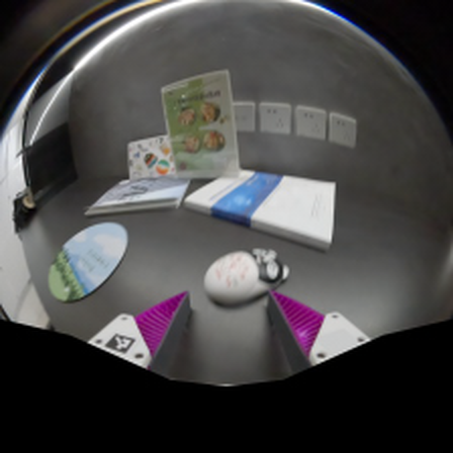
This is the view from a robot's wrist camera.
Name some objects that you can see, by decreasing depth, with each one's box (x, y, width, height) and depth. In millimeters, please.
1. small patterned card: [127, 135, 49, 45]; 561 mm
2. white book: [85, 178, 105, 38]; 445 mm
3. white wall socket: [235, 101, 20, 30]; 430 mm
4. white wall socket: [259, 103, 32, 30]; 417 mm
5. white wall socket: [295, 105, 33, 35]; 390 mm
6. white wall socket: [330, 113, 26, 35]; 363 mm
7. white book: [184, 170, 152, 79]; 332 mm
8. white computer mouse: [204, 249, 85, 56]; 193 mm

